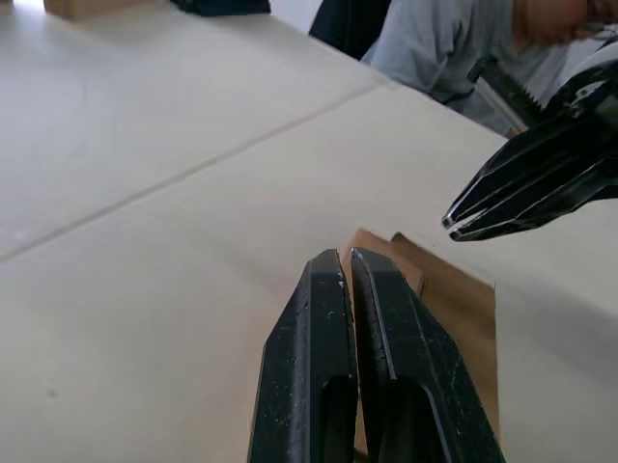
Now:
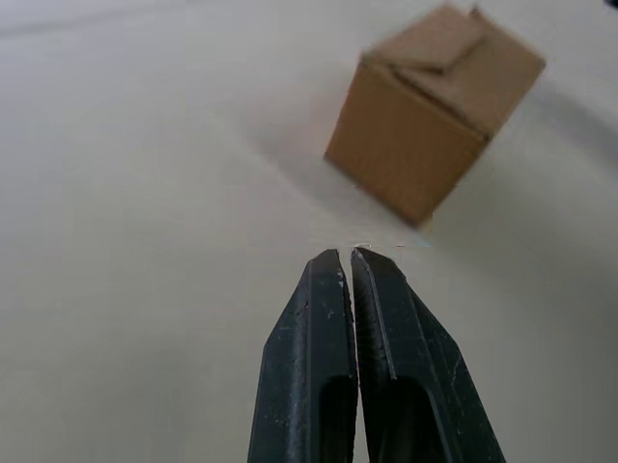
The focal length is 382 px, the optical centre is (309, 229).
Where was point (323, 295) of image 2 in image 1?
on the gripper
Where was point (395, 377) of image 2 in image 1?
on the gripper
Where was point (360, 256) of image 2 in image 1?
on the gripper
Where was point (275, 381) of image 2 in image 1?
on the gripper
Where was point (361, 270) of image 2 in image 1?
on the gripper
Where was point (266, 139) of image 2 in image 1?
out of view
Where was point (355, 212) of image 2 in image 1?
out of view
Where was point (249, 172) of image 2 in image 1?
out of view
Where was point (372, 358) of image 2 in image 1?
on the gripper
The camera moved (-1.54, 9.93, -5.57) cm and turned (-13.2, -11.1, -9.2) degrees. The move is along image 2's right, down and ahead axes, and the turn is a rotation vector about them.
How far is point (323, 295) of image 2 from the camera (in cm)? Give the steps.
Same point in image 1: it moves with the camera, so can't triangulate
Depth by eye ~ 7.1 cm
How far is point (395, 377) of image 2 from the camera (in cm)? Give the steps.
Same point in image 1: it moves with the camera, so can't triangulate
Depth by eye ~ 5.8 cm
